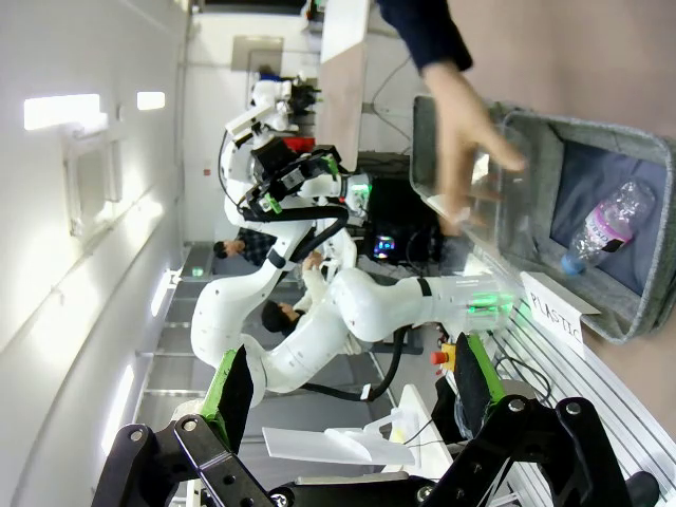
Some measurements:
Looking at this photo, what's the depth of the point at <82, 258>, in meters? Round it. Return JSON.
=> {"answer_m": 2.35}
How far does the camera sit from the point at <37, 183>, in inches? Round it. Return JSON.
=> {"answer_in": 68}
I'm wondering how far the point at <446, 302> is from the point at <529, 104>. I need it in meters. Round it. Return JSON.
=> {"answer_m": 0.50}
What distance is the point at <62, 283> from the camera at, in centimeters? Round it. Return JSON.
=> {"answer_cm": 203}
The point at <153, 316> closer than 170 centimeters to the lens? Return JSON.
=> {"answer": false}
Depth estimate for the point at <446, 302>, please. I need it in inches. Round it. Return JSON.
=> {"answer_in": 36}
